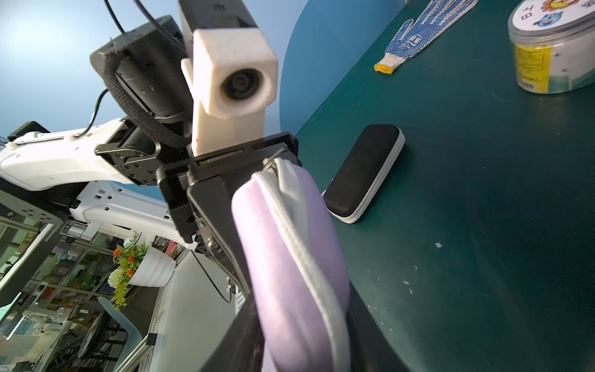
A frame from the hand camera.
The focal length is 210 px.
deeper object, the black sleeve @ x=360, y=174 vs the lilac shell @ x=284, y=257	the black sleeve
length of the black sleeve @ x=360, y=174	17.7 centimeters
the black sleeve @ x=360, y=174 width estimate	7.8 centimeters
the black sleeve @ x=360, y=174–the lilac shell @ x=284, y=257 distance	30.7 centimeters
